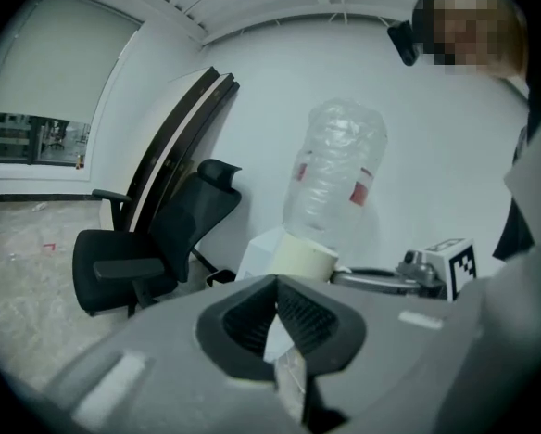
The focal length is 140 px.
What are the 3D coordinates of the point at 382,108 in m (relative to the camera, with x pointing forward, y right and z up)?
(0.532, 0.642, 0.607)

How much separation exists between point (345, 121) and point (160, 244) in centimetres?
100.1

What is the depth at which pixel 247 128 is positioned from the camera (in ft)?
2.942

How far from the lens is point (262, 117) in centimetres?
84.2

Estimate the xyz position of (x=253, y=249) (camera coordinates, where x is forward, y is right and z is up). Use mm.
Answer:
(406, -50, -98)

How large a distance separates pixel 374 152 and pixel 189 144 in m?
1.100

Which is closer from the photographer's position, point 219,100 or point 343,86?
point 343,86

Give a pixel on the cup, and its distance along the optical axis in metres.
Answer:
(303,256), 0.146 metres

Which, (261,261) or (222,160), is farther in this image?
(222,160)

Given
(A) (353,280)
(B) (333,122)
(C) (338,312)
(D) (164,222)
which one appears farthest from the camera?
(D) (164,222)

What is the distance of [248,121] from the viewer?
35.02 inches

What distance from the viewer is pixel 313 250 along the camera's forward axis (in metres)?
0.144

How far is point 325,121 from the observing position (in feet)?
1.110

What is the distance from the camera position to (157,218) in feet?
2.367

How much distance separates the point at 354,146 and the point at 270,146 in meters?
0.641

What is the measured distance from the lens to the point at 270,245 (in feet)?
1.353

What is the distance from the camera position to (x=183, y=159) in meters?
0.888

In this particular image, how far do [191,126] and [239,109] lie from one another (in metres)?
0.402
